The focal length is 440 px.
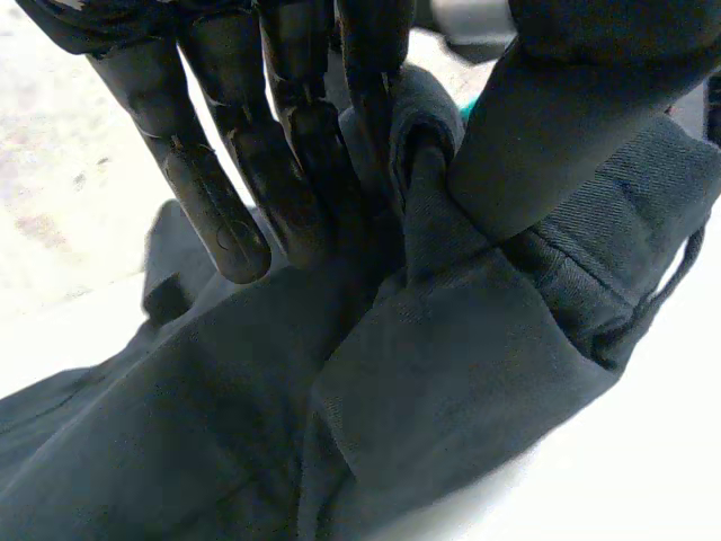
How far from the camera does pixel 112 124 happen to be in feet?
2.009

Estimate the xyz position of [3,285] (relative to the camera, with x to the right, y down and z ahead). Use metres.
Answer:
(-0.457, 0.015, 0.560)

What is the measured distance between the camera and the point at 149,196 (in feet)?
2.156

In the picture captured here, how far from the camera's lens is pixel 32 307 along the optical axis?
58.2cm

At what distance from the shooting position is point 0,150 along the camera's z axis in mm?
541

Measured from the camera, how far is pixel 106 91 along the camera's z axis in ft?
1.980

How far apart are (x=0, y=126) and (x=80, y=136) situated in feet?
0.273

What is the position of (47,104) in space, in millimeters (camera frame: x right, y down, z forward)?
(-403, -219, 564)

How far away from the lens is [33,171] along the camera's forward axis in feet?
1.849

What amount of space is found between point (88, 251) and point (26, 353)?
20.6cm

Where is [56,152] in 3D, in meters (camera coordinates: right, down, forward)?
(-0.401, -0.160, 0.576)

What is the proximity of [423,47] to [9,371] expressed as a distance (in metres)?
0.919

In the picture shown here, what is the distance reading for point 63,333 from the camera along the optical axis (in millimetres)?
481

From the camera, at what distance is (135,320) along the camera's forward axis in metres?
0.462

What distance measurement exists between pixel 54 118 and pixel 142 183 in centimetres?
12.9

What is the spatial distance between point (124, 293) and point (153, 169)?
0.197 metres

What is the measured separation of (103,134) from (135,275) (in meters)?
0.203

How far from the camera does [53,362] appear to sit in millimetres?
405
